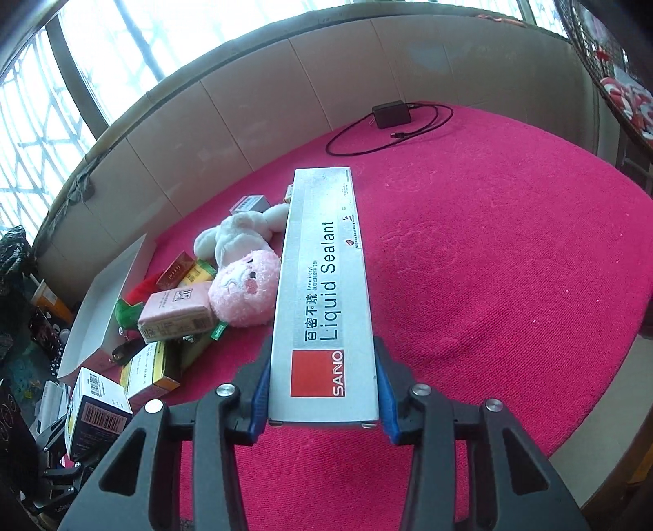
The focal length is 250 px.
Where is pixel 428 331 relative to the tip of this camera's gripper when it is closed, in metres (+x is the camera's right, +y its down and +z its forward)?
(0.068, 0.000, 0.023)

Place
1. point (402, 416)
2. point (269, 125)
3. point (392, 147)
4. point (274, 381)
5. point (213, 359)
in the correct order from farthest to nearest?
point (269, 125) > point (392, 147) > point (213, 359) > point (274, 381) > point (402, 416)

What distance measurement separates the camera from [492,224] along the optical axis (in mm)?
180

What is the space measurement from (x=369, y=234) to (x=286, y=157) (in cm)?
35.3

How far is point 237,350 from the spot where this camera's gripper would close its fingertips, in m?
0.109

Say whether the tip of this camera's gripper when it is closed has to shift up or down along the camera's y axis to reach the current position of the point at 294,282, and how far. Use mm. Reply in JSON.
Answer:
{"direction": "up", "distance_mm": 33}

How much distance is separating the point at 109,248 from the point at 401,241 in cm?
67.5

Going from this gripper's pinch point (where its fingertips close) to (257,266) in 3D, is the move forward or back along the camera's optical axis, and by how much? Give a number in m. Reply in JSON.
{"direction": "forward", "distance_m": 0.065}

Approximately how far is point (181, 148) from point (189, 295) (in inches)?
15.75

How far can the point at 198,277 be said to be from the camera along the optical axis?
252mm

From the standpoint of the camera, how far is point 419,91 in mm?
479

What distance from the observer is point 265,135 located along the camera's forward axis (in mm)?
465

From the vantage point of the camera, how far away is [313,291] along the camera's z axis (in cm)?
12.0

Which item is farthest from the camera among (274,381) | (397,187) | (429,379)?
(397,187)

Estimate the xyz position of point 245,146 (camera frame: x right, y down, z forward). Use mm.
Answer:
(-164, -274, 467)

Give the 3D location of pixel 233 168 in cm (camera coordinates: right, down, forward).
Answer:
(-19.5, -23.2, 48.9)

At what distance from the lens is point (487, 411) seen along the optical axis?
60 millimetres

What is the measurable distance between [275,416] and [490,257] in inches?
7.13

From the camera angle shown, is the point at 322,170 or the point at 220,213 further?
the point at 220,213

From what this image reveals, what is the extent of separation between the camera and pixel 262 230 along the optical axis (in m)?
0.257

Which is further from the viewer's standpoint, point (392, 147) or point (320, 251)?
point (392, 147)

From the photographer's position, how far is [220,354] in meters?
0.206

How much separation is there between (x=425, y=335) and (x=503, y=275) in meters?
0.076

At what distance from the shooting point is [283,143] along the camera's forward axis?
0.489 m

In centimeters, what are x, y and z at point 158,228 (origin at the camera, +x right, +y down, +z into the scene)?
(-39.4, -11.3, 50.4)

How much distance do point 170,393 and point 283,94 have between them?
0.544 m
